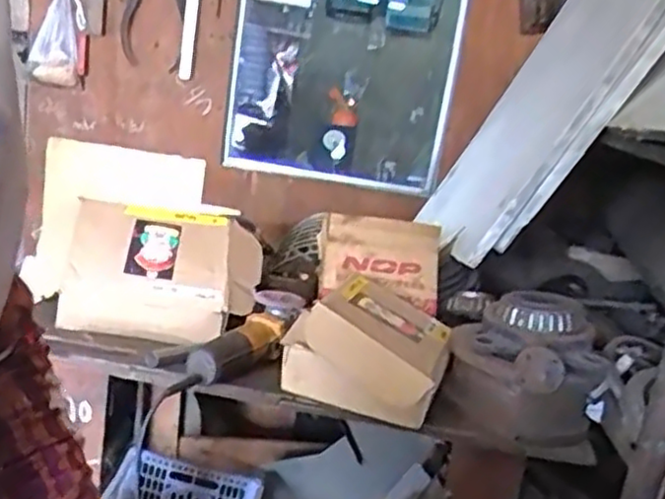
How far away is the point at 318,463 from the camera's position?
1791 mm

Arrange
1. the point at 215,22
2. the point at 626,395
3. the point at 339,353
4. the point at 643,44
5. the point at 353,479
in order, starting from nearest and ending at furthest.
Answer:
the point at 339,353
the point at 626,395
the point at 643,44
the point at 353,479
the point at 215,22

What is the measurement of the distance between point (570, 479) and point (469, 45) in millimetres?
1140

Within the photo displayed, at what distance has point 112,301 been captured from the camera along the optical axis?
1.140 meters

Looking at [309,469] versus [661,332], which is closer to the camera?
[661,332]

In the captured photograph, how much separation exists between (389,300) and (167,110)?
1054 mm

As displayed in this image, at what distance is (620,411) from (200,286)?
25.70 inches

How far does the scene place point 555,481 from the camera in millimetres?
1364

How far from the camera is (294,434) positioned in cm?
209.9

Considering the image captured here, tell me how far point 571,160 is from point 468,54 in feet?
2.410

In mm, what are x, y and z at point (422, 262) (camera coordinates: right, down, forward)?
(160, 24, 1310)

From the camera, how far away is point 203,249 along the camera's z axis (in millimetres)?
1198

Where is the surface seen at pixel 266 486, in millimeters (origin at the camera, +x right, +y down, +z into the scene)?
(-160, 573, 1745)

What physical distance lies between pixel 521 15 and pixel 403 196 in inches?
23.44

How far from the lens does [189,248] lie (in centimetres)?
119.2

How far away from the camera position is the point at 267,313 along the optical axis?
117.7 cm

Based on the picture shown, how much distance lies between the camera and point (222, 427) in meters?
2.148

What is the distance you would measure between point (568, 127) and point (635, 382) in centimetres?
46.8

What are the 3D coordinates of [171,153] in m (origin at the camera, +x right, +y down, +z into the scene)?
(-0.452, -0.270, 2.017)

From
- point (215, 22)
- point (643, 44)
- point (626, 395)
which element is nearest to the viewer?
point (626, 395)

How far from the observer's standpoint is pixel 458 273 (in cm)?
152.3

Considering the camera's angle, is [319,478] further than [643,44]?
Yes
